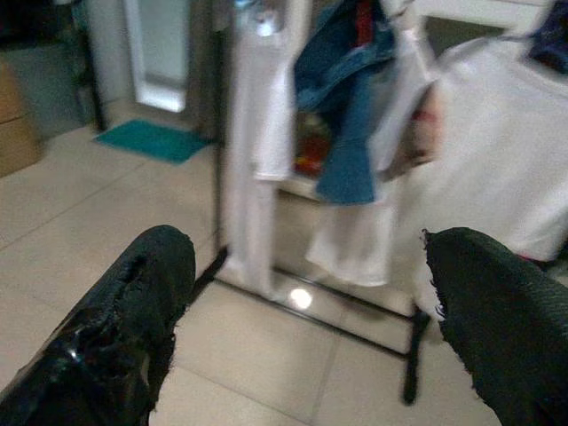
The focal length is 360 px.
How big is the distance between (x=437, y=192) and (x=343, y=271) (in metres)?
0.290

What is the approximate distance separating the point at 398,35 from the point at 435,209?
1.273 ft

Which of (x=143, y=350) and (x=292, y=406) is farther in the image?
(x=292, y=406)

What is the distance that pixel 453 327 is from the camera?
90 mm

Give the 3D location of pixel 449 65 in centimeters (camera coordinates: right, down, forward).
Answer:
(34.7, -29.8, 74.6)

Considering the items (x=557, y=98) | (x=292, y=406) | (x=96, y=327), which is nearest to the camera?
(x=96, y=327)

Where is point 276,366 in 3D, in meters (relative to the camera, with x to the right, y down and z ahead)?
(-0.019, 0.415, 0.931)

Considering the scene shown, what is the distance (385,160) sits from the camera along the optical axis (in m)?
0.661

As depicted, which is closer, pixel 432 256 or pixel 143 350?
pixel 143 350

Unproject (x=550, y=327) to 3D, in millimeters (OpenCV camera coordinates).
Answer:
(46, 20, 61)

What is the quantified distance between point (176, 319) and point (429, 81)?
586mm

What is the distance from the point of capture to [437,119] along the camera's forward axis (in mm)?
560

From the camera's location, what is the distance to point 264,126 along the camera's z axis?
2.278ft

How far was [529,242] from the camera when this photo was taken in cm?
66.6

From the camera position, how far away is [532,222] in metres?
0.656

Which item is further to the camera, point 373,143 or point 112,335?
point 373,143

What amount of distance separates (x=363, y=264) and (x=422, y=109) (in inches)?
15.63

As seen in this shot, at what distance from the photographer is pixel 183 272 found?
0.089 m

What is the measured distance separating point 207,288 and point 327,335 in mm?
390

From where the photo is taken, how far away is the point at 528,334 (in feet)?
0.213

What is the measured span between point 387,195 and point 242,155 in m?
0.407

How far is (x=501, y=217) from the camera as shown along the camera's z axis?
0.696 m

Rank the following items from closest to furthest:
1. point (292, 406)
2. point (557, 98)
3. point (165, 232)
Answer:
point (165, 232), point (557, 98), point (292, 406)
